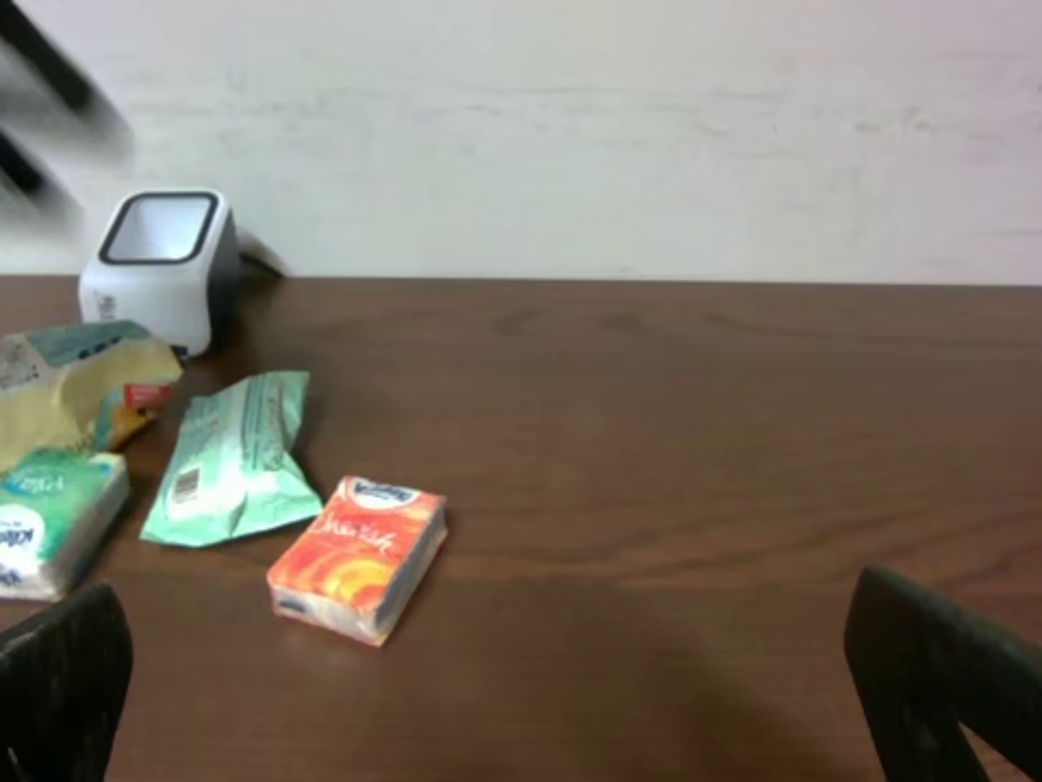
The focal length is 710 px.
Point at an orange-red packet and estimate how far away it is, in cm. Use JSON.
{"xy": [344, 576], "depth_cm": 28.4}
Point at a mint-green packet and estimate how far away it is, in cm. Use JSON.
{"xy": [233, 489], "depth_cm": 32.8}
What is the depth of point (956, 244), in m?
0.574
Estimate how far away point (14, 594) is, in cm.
30.3
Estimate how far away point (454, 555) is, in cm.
33.0
